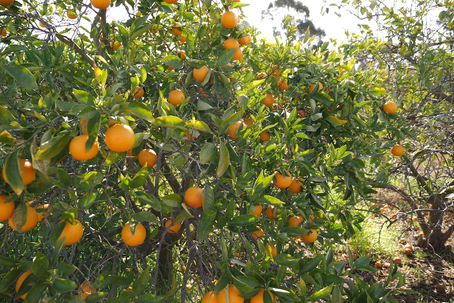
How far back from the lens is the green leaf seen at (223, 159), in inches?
42.1 inches
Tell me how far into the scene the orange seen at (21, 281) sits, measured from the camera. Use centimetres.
99.1 centimetres
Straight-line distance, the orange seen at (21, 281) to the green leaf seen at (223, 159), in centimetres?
57.0 centimetres
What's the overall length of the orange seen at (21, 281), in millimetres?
70 millimetres
